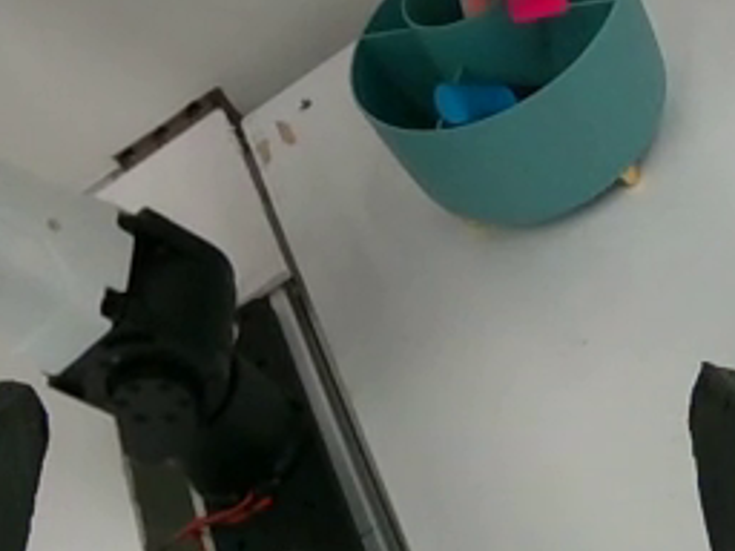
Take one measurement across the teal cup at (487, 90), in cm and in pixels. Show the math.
True size ≈ 13.6 cm
Edges: (384, 139), (646, 16)
Apparent size = √((646 − 384)² + (139 − 16)²) = 289 px
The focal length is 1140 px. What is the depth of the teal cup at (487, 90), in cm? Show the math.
Depth = focal length × true size / apparent size = 1140 × 13.6 / 289 = 53.6 cm
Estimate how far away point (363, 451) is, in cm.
56.2
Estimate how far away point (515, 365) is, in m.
0.543
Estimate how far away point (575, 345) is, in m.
0.533
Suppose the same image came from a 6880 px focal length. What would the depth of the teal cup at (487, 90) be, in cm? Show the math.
Depth = focal length × true size / apparent size = 6880 × 13.6 / 289 = 323.8 cm
